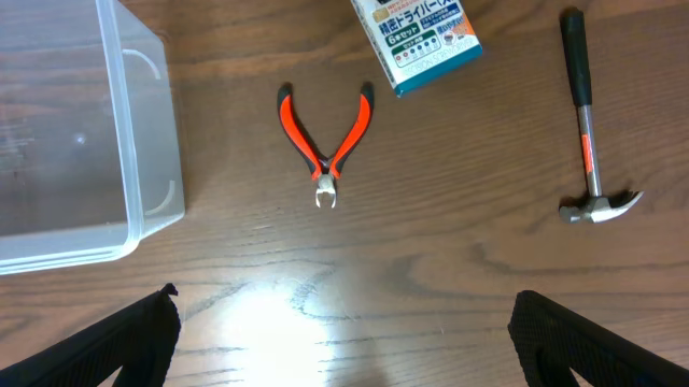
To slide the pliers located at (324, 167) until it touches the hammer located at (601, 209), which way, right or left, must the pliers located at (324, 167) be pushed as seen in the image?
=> right
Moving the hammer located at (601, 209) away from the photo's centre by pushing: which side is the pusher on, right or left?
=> left
